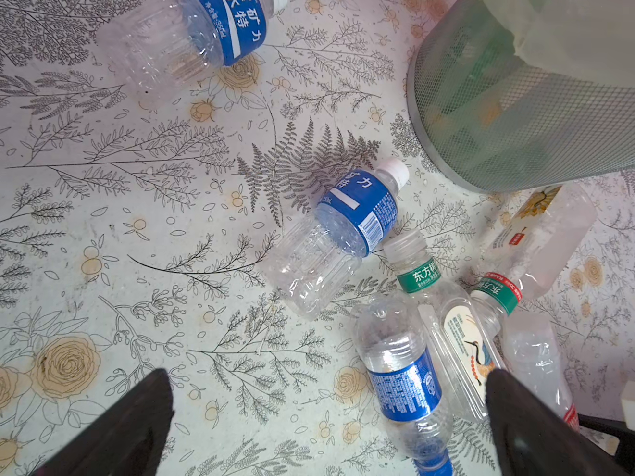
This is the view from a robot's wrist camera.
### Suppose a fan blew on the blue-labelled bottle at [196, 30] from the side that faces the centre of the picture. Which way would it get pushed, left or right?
Left

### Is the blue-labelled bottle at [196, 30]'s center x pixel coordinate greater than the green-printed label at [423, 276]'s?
No

